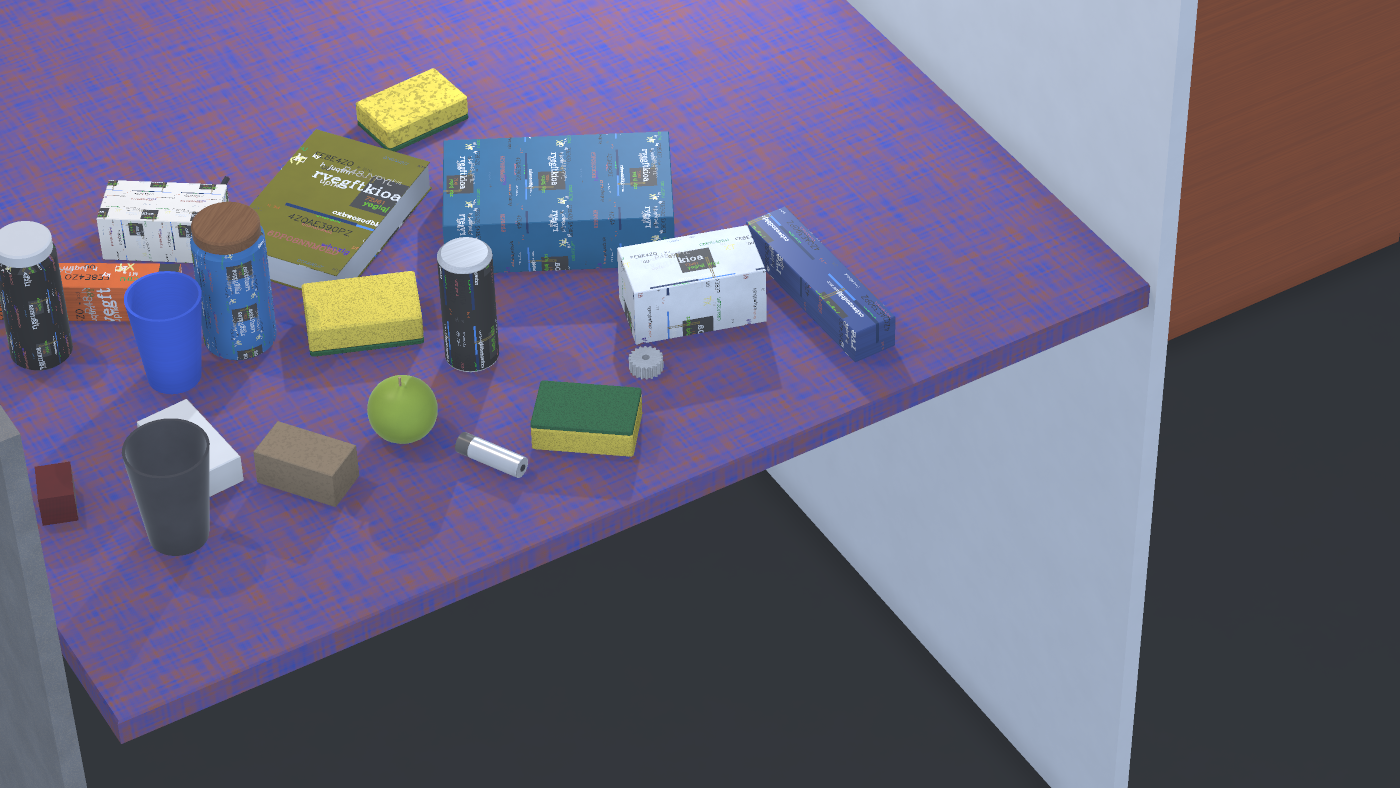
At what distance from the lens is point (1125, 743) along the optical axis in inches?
164.99

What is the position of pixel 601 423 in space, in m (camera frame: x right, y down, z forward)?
(-0.093, 0.028, 3.555)

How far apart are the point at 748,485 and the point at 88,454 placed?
52.94 inches

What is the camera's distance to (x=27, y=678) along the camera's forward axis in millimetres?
3292

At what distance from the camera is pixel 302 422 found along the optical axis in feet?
11.854

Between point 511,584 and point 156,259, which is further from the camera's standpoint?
point 511,584

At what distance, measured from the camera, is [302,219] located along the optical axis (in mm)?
3786

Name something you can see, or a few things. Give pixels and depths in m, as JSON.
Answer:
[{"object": "box", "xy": [152, 219], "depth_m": 3.759}]

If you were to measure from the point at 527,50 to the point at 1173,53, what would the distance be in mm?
809

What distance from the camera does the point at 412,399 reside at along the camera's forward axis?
11.647 ft

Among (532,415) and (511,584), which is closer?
(532,415)

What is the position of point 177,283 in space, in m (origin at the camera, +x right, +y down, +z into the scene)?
(-0.504, -0.107, 3.626)

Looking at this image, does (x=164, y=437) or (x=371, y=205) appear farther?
(x=371, y=205)

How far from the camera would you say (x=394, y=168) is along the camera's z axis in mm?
3844

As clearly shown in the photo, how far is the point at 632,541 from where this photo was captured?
469.2 centimetres

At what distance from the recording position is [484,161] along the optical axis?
3.803 m

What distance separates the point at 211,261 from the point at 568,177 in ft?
1.298

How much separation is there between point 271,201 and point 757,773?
1007mm
